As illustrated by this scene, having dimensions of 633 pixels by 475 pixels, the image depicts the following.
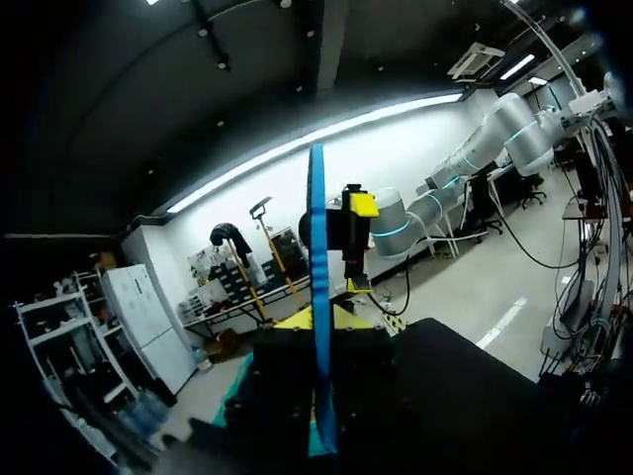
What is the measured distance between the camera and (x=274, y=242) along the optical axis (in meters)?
2.756

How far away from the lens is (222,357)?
2.500m

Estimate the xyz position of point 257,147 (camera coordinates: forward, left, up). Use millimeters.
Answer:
(2753, 922, 1229)

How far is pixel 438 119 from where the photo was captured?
3214 millimetres

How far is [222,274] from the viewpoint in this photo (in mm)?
2689

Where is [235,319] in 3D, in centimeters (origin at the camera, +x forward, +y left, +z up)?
(309.8, 144.2, -146.1)

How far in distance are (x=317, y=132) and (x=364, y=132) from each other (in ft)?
2.757

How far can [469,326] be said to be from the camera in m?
1.242

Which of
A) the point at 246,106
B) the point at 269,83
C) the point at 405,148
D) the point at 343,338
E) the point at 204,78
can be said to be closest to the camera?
the point at 343,338

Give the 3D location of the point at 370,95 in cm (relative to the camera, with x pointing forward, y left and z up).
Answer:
(291.9, -83.6, 233.0)

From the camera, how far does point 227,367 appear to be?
86.76 inches

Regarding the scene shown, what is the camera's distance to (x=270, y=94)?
2.646 meters

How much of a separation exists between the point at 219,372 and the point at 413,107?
527.6 centimetres

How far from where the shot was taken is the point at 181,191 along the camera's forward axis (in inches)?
110.41

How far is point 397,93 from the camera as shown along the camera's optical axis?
9.647 ft

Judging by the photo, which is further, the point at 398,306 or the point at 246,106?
the point at 246,106

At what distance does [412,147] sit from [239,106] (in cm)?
294.4

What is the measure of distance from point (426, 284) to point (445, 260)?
2.042 feet

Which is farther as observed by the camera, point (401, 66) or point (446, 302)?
point (401, 66)

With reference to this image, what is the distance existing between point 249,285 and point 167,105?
2.658 metres

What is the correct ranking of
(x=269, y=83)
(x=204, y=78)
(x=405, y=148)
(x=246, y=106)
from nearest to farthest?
(x=204, y=78) → (x=269, y=83) → (x=246, y=106) → (x=405, y=148)

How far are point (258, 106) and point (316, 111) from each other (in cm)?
94.5

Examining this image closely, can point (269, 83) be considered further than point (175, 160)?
No
